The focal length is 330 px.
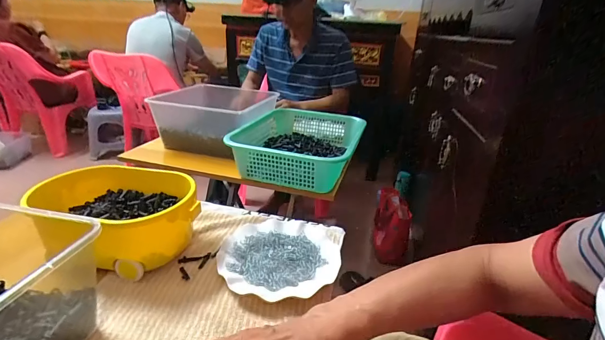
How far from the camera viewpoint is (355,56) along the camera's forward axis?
5.674 ft

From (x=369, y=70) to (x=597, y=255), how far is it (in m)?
1.673

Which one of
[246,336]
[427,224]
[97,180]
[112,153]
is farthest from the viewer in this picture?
[112,153]

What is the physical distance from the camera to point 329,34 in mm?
1482

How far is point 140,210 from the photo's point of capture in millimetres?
536

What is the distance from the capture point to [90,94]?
2.002 metres

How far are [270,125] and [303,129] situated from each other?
10.8 cm

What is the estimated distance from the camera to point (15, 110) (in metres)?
1.971

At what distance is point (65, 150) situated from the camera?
84.61 inches

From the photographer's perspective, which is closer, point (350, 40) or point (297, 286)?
point (297, 286)

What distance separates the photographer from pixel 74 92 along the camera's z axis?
6.413 ft

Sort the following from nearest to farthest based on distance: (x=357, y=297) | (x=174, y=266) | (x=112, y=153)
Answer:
(x=357, y=297) < (x=174, y=266) < (x=112, y=153)

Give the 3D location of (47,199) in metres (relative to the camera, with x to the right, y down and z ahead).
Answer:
(-0.406, 0.047, 0.526)

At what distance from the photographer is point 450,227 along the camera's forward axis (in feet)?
4.311

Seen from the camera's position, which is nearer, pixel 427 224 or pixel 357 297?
pixel 357 297

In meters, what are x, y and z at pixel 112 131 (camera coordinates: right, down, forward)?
(-1.202, -0.241, 2.088)

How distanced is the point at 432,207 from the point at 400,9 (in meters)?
1.693

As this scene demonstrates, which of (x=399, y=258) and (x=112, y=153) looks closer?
(x=399, y=258)

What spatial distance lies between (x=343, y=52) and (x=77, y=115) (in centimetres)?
167.1

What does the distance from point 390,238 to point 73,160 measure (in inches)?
81.92

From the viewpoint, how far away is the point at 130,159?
34.50 inches

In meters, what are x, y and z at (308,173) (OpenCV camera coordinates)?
(0.012, 0.009, 0.733)

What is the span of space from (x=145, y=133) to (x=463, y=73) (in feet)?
5.446
